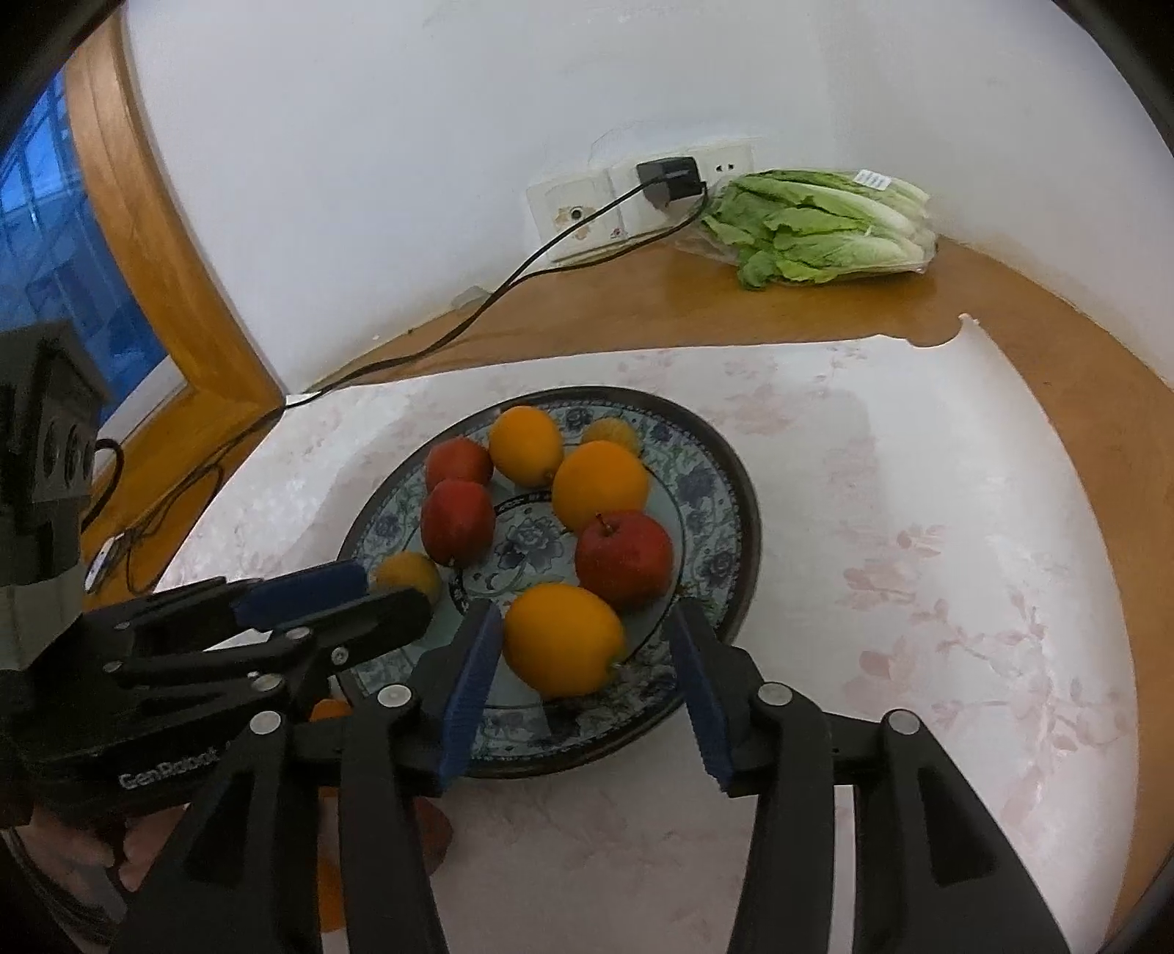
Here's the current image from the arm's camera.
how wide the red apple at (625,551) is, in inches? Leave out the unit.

1.2

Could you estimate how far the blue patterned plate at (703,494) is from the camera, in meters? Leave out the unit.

0.166

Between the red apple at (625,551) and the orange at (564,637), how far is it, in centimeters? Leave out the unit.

3.1

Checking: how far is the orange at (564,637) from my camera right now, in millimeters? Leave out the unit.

117

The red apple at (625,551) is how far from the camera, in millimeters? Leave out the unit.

132

